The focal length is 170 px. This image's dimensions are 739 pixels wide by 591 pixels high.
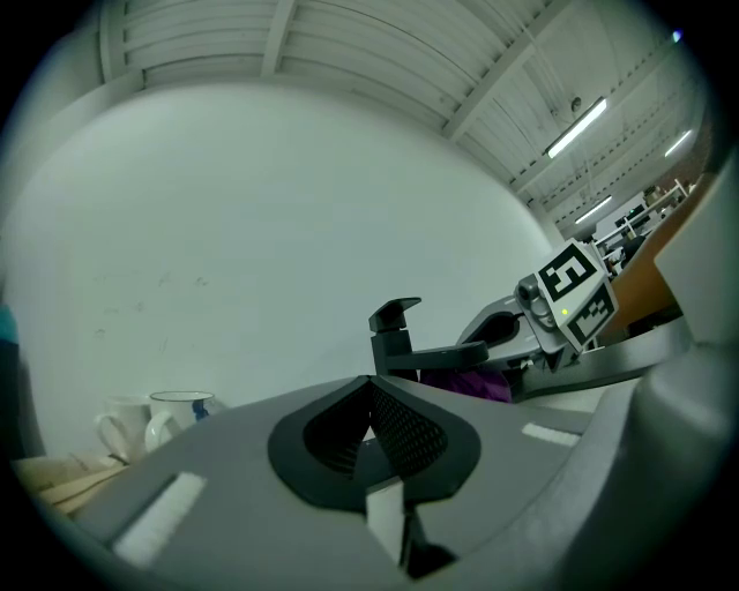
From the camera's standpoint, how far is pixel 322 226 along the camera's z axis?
1.074 ft

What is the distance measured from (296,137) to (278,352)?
0.62 m

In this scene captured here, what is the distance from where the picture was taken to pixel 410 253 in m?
0.40

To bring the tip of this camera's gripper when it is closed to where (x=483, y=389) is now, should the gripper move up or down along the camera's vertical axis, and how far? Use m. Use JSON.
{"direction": "down", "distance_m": 0.066}

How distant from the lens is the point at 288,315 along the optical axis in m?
0.24

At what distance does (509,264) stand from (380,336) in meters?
0.77

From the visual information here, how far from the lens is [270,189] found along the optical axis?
0.31m

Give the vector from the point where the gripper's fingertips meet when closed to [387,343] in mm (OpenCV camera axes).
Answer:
(13, 10, 102)

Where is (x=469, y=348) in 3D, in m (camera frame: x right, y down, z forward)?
(0.074, 0.042, 0.117)

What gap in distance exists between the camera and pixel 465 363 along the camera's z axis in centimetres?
11.5

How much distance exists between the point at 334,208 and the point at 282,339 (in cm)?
28.9

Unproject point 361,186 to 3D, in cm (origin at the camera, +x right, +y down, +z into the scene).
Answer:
(-2.2, -28.7, 42.6)

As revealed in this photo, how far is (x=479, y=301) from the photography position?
44.4 cm

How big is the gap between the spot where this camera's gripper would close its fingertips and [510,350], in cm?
15.4

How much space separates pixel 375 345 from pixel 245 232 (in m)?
0.29

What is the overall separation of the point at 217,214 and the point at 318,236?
7.94 inches

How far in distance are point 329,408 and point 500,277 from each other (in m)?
0.71

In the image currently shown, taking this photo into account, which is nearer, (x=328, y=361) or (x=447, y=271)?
(x=328, y=361)

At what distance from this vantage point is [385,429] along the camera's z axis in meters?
0.09

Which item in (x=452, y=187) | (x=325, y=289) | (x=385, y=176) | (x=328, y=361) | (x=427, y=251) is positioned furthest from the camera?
(x=452, y=187)

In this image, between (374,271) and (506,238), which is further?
(506,238)

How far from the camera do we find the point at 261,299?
0.775ft

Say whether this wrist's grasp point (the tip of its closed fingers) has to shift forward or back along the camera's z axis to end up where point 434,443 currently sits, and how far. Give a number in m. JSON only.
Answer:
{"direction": "back", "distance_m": 0.060}

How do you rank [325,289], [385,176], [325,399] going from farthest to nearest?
[385,176] > [325,289] > [325,399]

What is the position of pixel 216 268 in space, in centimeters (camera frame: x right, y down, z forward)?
(-24.2, -3.9, 22.1)

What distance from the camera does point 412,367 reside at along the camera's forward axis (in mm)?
165

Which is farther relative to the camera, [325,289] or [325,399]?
[325,289]
